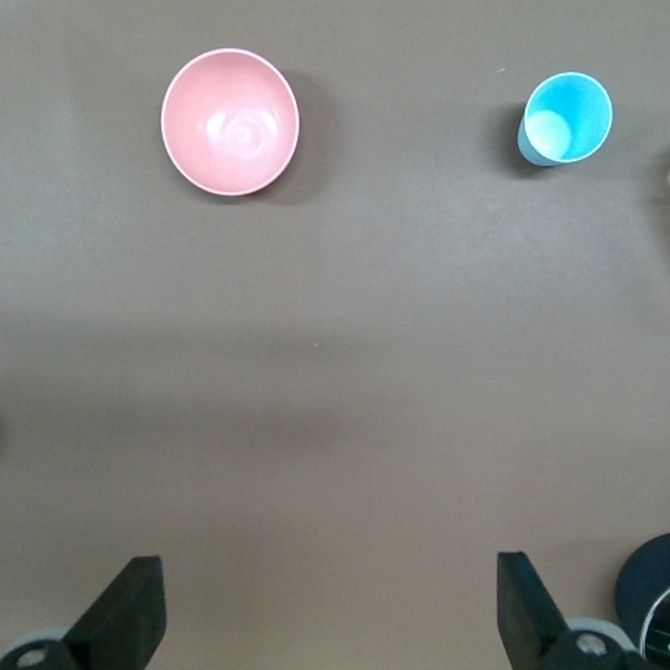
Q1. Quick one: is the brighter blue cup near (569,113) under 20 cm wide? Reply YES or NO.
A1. YES

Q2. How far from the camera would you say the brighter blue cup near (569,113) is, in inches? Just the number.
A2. 21.9

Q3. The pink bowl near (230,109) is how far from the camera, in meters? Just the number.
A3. 0.571

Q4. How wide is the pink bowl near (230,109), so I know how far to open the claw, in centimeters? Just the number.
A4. 13.3

